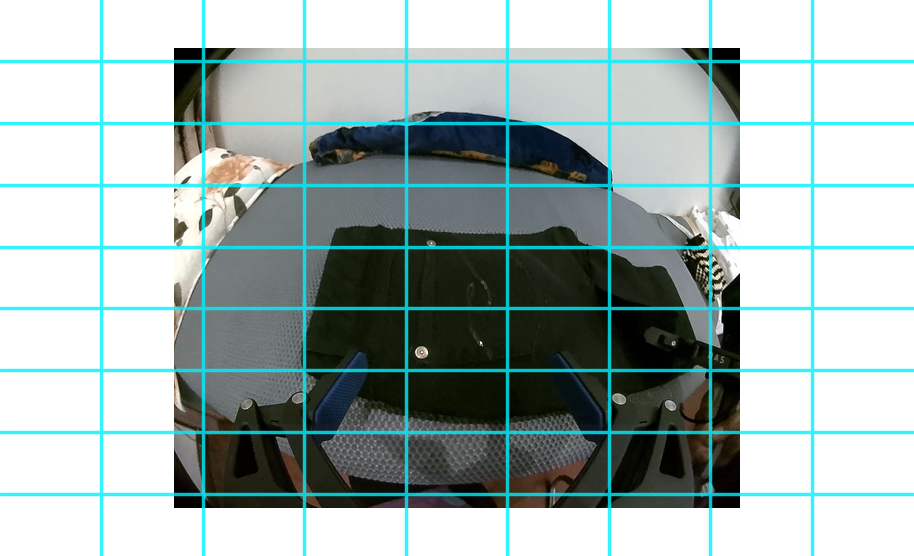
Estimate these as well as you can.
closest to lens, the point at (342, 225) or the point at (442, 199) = the point at (342, 225)
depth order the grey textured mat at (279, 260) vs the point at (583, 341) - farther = the grey textured mat at (279, 260)
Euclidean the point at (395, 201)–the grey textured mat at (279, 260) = 198 mm
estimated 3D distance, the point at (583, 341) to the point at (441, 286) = 156 mm
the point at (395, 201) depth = 316 mm
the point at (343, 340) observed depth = 153 mm
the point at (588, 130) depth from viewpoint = 420 mm
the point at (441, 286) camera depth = 208 mm
